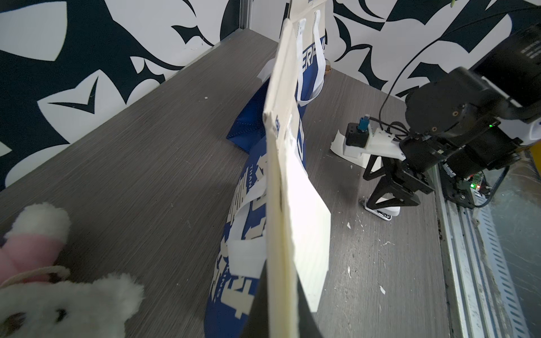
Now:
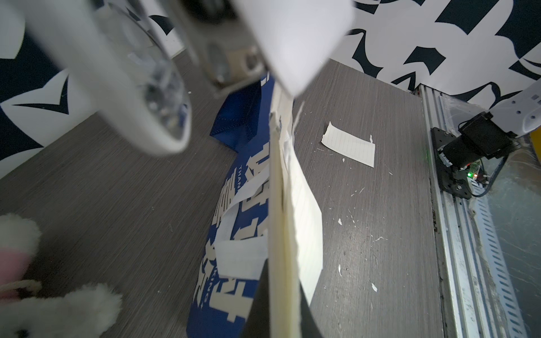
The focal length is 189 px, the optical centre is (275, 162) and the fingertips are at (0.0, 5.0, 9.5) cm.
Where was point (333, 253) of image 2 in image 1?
[342, 255]
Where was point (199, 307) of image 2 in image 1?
[212, 302]
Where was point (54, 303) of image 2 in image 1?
[86, 288]
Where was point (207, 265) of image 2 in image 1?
[221, 261]
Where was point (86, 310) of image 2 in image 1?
[113, 297]
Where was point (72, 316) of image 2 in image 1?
[102, 301]
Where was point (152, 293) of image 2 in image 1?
[171, 285]
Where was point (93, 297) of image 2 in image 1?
[118, 285]
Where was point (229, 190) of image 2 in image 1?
[242, 189]
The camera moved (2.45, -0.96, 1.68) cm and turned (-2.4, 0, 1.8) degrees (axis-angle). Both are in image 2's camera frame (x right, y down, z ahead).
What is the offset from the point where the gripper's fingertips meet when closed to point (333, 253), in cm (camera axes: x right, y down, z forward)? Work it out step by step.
Match in image 1: (342, 255)
Lens distortion: small, but non-square pixels can throw off triangulation
Depth ≈ 32.0 cm
Right of the camera ≈ 9.8 cm
Down from the camera ≈ 14.4 cm
From the fingertips = (right, down, depth) - fingertips = (9.8, 14.4, 32.0) - (0.0, 5.0, 9.5) = (9.8, 9.4, 22.5) cm
Is that point where the fingertips would close? no
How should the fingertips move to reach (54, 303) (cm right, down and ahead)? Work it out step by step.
Match in image 1: (86, 288)
Lens distortion: small
With the camera's turn undone = (86, 288) rotated by (2.4, 0, -1.8) degrees = (95, 283)
Disparity in x = 95 - 54 = 41 px
Pixels from centre = 95 - 275 = -180 px
Depth = (focal length × move right - pixels from centre × move ahead) / disparity = (189 × 2.45 - (-180) × 1.68) / 41 = (463.05 - (-302.4)) / 41 = 765.45 / 41 = 18.7 cm
Right of the camera ≈ -21.9 cm
Down from the camera ≈ 13.1 cm
From the fingertips = (right, down, depth) - fingertips = (-21.9, 13.1, 18.7) - (0.0, 5.0, 9.5) = (-21.9, 8.1, 9.2) cm
Is that point where the fingertips would close? no
